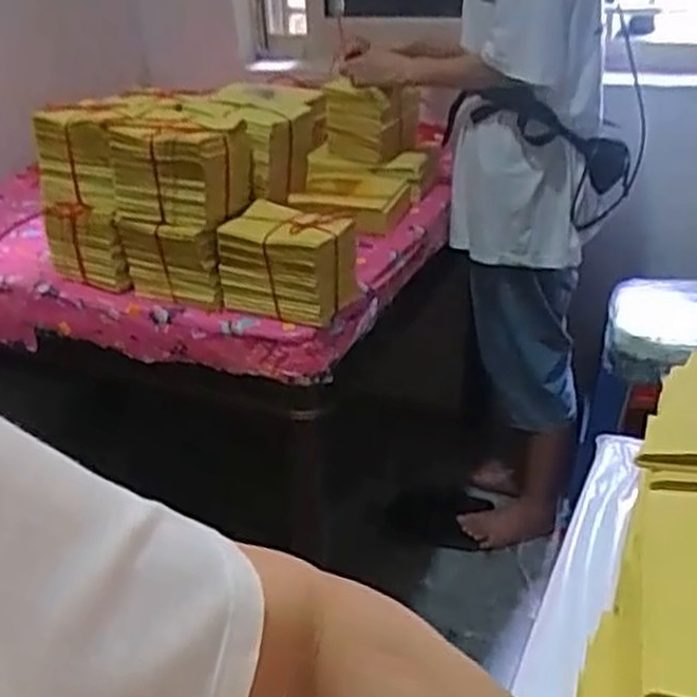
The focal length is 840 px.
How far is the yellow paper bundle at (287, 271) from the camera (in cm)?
119.3
